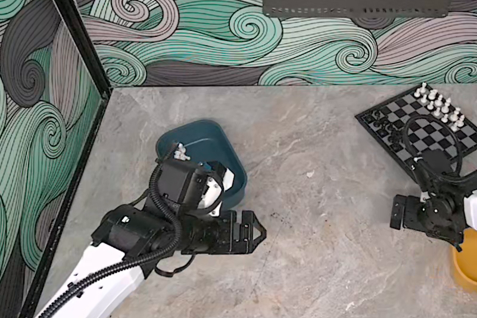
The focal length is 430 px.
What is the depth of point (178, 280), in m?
0.886
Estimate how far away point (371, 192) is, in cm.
103.7
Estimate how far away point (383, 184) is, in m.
1.042
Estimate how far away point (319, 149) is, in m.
1.114
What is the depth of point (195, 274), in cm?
88.9
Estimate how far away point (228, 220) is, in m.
0.664
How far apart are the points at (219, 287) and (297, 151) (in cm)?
38.4
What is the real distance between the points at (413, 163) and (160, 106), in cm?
73.7
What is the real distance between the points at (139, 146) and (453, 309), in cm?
81.7
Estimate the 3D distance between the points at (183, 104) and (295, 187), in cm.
41.3
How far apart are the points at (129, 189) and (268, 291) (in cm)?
41.8
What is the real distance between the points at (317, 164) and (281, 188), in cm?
11.2
